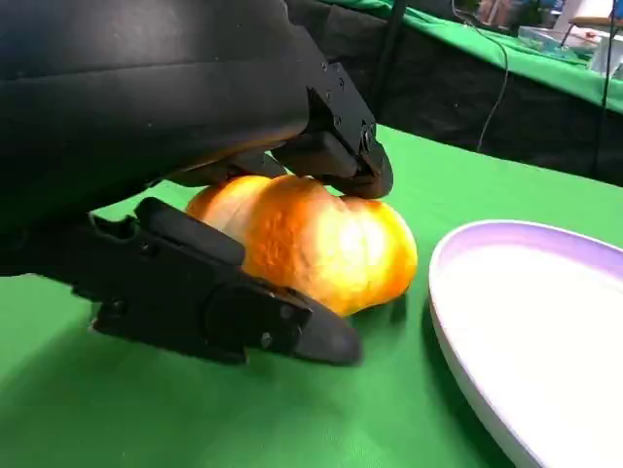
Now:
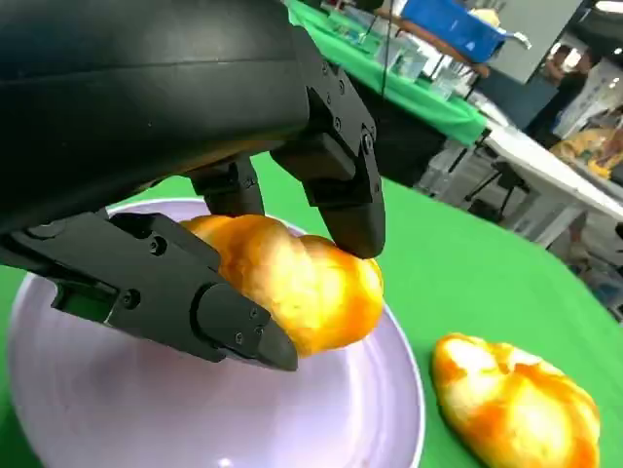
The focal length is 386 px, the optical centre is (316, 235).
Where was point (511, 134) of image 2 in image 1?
out of view
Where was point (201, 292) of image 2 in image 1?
on the gripper
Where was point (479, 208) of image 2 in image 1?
out of view
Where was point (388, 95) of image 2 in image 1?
[612, 104]
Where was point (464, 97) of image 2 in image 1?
out of view
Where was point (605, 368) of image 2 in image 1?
out of view
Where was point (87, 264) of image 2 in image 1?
on the gripper
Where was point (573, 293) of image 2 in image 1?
out of view
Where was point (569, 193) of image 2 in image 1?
out of view
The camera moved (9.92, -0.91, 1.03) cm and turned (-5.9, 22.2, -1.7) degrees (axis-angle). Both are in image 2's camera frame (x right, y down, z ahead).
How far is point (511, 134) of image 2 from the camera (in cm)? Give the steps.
In image 1: out of view, so can't triangulate
Depth by eye ≈ 128.7 cm
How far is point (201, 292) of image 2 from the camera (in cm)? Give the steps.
In image 1: it moves with the camera, so can't triangulate
Depth by eye ≈ 9.5 cm
